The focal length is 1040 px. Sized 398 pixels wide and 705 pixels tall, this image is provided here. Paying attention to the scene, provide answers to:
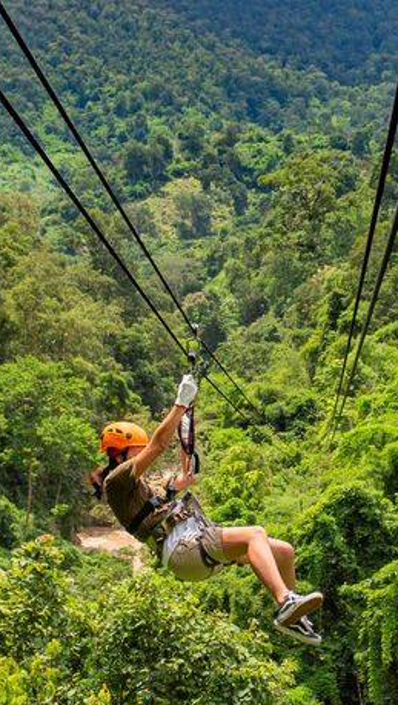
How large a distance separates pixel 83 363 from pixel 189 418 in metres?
31.8

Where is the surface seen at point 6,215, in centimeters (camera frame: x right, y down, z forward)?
(-998, -712, 5438)

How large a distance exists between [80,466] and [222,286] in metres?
41.0

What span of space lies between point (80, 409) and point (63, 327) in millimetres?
4285

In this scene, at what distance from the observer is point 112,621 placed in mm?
11192

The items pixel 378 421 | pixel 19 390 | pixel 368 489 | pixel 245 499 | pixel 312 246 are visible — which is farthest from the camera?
pixel 312 246

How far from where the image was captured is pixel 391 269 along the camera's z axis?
119ft

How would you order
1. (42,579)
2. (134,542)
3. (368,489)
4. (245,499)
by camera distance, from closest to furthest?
(42,579)
(368,489)
(245,499)
(134,542)

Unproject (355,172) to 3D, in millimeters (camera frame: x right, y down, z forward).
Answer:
(9806, -11245, 64833)

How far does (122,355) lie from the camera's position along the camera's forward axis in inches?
1885

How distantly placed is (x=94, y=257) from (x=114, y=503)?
53239 mm

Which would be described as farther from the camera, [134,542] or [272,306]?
[272,306]

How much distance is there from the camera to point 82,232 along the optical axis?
68.8 m

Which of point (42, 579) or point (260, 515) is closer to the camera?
point (42, 579)

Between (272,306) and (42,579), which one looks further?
(272,306)

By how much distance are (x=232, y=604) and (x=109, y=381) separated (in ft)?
81.2

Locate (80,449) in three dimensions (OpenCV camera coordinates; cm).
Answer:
(-366, 300, 3232)

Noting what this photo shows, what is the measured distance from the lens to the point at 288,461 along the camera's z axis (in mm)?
29995

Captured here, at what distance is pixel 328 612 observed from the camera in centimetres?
1736

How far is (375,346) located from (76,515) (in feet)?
44.3

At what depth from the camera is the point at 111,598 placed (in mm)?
11647

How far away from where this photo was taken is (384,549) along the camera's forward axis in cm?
1636

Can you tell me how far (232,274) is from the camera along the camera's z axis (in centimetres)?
7065
